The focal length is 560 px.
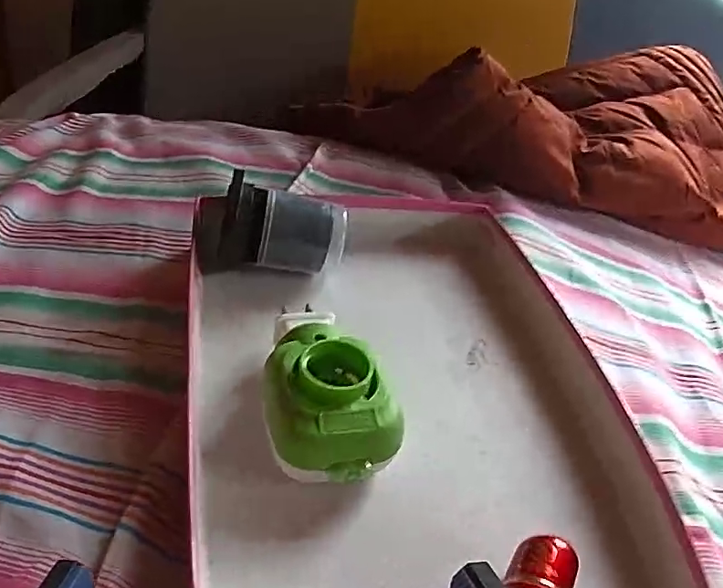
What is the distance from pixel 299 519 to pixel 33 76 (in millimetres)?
1452

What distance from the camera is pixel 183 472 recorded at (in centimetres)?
20.1

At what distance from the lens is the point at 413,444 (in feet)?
0.781

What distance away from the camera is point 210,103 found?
3.262ft

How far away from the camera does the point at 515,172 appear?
0.467 meters

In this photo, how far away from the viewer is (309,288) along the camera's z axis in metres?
0.315

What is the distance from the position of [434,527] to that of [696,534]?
0.138 metres

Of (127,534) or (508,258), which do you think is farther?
(508,258)

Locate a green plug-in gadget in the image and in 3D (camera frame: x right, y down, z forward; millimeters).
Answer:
(331, 406), at (-11, 41, 199)

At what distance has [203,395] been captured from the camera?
239 millimetres

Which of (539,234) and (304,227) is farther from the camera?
(539,234)

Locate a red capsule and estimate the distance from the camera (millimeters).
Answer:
(541,572), 165 millimeters

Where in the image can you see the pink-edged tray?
[623,416]

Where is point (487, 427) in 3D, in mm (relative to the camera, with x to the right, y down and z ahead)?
(60, 60, 253)

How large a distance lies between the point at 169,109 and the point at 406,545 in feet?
3.270

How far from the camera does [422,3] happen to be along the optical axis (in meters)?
0.898

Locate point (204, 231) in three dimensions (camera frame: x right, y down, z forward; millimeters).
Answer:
(-82, -35, 290)

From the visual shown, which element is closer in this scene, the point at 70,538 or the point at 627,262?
the point at 70,538

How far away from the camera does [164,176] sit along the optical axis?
0.411 m

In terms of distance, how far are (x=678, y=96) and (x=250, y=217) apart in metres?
0.613

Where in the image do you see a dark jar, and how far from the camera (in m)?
(275, 228), 0.291 m
